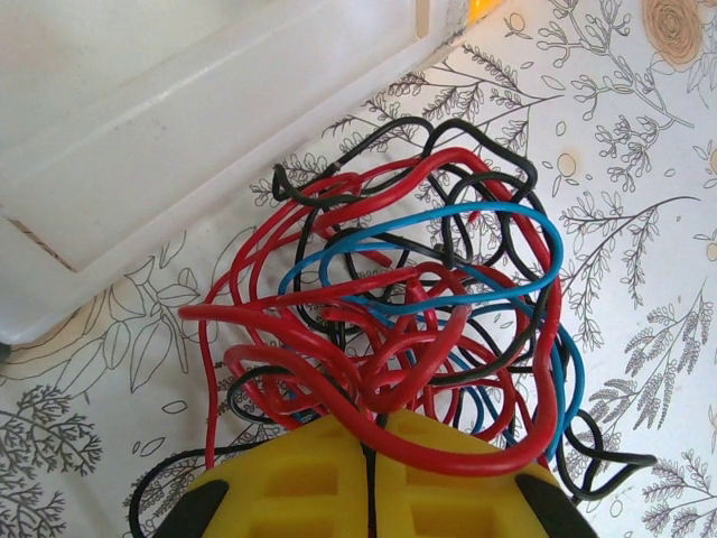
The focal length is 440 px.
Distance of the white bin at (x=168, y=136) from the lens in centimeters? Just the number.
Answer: 7.3
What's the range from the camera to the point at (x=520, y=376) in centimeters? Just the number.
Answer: 14.8
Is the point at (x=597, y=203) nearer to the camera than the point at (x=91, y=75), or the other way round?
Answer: point at (x=91, y=75)
